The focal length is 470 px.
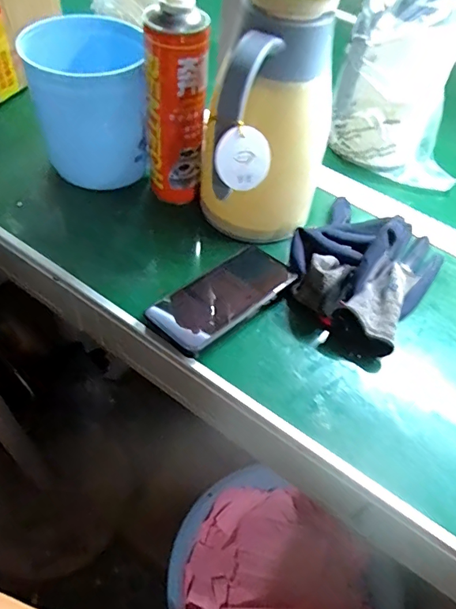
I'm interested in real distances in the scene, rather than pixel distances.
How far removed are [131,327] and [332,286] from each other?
0.202m

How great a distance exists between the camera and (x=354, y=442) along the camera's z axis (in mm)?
418

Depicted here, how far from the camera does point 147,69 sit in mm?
478

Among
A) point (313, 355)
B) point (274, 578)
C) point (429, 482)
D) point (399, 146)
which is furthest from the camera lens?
point (274, 578)

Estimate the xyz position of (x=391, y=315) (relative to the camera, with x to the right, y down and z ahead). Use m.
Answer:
(0.168, 0.011, 0.485)

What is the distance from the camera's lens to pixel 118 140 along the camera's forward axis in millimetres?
541

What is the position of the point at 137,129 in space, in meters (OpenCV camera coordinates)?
(-0.103, -0.198, 0.531)

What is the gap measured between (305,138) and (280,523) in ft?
2.093

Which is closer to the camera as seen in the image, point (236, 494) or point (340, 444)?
point (340, 444)

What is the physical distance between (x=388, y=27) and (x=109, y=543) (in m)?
1.019

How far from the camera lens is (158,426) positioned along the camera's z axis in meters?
1.005

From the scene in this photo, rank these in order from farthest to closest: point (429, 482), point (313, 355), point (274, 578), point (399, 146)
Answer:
point (274, 578) → point (399, 146) → point (313, 355) → point (429, 482)

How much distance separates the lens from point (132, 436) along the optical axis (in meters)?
1.011

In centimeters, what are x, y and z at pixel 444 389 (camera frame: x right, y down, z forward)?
(22.1, 8.7, 48.3)

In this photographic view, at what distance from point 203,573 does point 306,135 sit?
2.198ft

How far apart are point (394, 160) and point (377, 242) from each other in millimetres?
240

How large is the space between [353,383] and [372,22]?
404mm

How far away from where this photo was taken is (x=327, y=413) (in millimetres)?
437

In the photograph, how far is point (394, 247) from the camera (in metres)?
0.507

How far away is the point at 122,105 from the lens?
50.9 cm

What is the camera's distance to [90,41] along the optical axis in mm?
558

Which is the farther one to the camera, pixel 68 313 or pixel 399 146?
pixel 68 313

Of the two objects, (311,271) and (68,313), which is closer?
(311,271)
